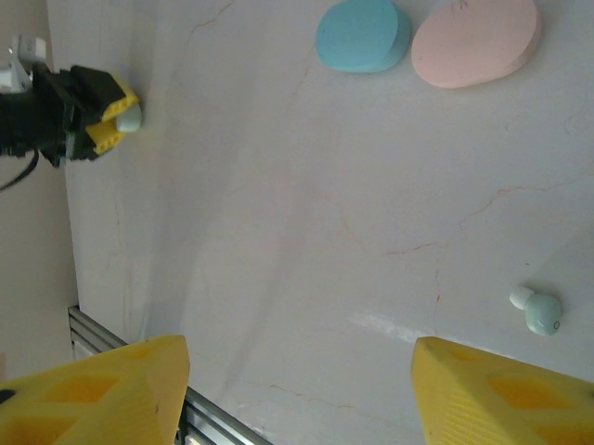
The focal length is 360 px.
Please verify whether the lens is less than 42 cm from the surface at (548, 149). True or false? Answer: true
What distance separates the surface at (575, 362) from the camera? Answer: 18.9 cm
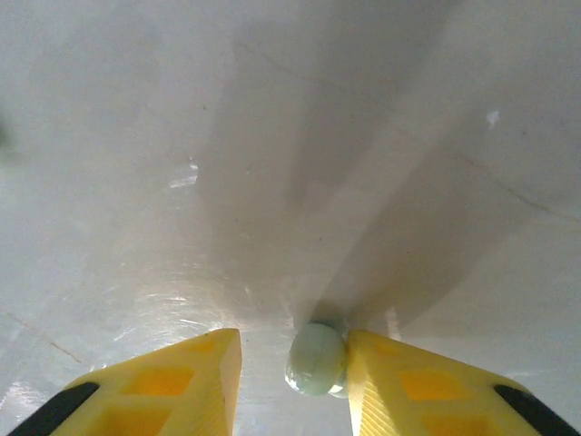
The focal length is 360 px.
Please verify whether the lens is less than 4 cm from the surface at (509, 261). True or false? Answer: false
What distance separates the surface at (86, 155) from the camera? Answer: 7.0 cm
